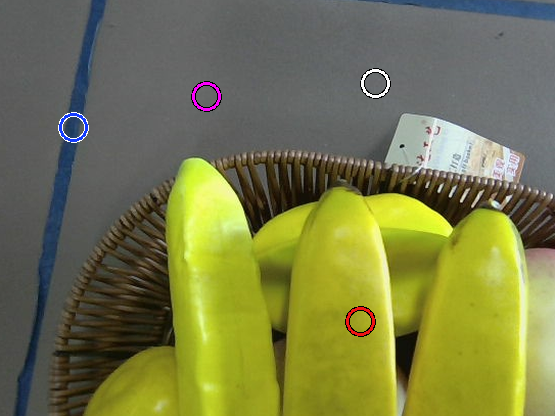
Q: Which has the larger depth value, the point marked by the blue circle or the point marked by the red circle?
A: the point marked by the blue circle
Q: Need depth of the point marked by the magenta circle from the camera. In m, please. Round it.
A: 0.29 meters
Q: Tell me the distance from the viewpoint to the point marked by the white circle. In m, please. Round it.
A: 0.28 meters
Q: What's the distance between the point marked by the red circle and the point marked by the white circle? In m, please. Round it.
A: 0.17 meters
